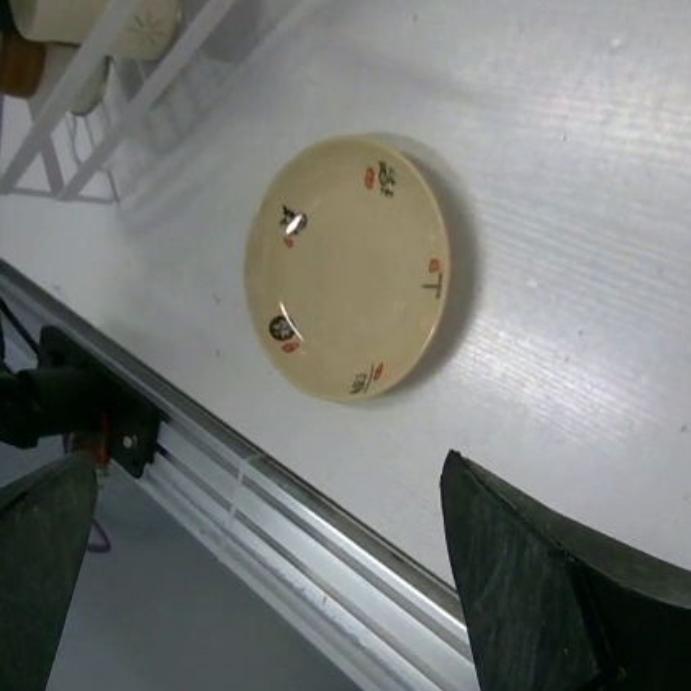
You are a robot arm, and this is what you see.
Prompt: Which way must the small cream plate located at (x=349, y=244) move to reach the beige cup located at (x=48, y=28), left or right?
(A) left
(B) right
Response: A

Prompt: Hey, if I nudge the gripper 6 inches forward, are the fingertips going to end up short of the beige cup?
(A) No
(B) Yes
Response: B

Prompt: To bring the small cream plate located at (x=349, y=244) over to the beige cup, does the robot need to move it down or up in the image?
(A) down
(B) up
Response: B

